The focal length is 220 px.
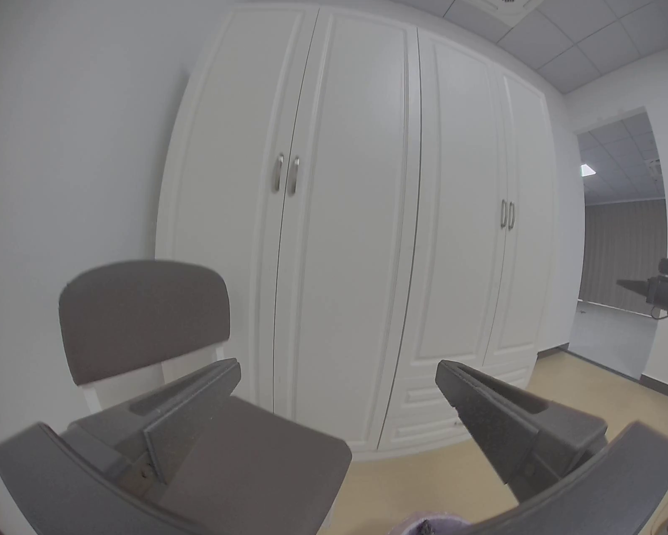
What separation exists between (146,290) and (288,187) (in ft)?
1.405

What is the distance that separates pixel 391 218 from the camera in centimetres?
62.1

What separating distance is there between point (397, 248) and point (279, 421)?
1.863 feet

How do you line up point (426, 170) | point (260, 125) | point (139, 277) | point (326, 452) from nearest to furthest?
point (139, 277) < point (326, 452) < point (260, 125) < point (426, 170)

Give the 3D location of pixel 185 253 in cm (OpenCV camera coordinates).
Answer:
(-43.5, -3.7, 56.6)

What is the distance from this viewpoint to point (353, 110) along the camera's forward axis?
22.36 inches

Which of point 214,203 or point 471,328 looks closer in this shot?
point 214,203

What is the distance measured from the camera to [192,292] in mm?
436

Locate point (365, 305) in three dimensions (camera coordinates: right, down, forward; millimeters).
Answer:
(95, 114, 643)

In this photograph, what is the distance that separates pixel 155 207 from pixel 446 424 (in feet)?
5.090

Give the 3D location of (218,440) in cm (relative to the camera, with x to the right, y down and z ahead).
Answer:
(-24.8, 37.4, 36.2)

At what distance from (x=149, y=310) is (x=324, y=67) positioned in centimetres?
82.1

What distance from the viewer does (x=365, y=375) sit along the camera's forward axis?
0.671 m

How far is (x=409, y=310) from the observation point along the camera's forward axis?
0.662 metres

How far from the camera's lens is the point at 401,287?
64.9cm

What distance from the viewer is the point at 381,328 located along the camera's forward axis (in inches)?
25.88

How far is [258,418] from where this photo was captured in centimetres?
46.0

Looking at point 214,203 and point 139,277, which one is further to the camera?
point 214,203

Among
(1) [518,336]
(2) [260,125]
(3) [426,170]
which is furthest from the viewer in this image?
(1) [518,336]

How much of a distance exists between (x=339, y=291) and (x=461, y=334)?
1.577 feet

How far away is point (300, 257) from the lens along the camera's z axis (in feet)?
1.983

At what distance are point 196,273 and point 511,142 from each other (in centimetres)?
117.6

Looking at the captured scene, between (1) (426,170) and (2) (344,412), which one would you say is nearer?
(1) (426,170)
